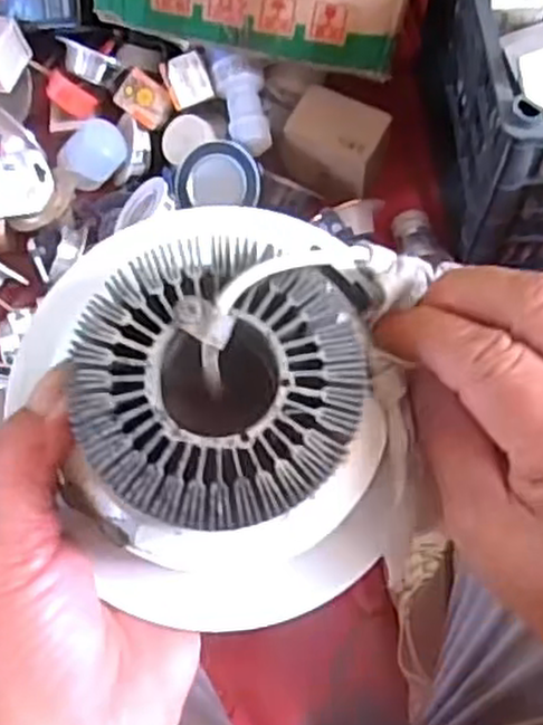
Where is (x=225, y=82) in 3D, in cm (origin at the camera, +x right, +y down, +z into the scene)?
(-5.2, -31.4, 93.7)

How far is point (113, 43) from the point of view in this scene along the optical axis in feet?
3.181

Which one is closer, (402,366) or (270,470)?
(270,470)

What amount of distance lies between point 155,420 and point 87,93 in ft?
2.765

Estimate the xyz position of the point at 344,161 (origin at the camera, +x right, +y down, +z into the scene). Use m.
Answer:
(0.081, -0.222, 0.918)

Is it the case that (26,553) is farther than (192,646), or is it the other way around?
(192,646)

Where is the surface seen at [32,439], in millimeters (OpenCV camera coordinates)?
(-65, 21, 235)

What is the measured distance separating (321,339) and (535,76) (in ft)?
1.874

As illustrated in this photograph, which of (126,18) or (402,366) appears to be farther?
(126,18)

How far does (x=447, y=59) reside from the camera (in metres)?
0.944

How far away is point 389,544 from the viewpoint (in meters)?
0.259

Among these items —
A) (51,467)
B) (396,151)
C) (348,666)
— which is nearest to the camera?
(51,467)

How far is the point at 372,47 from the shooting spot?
87.3 cm

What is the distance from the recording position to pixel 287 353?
0.743 ft

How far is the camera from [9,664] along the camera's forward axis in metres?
0.227

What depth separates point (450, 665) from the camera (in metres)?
0.439

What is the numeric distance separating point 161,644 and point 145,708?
0.018m

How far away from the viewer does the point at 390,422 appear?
0.250m

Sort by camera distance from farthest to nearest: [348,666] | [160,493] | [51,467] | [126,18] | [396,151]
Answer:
[396,151]
[126,18]
[348,666]
[51,467]
[160,493]

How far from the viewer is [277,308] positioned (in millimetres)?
226

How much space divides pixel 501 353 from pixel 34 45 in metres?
0.924

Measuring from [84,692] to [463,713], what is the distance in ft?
0.828

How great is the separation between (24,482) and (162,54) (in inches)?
31.91
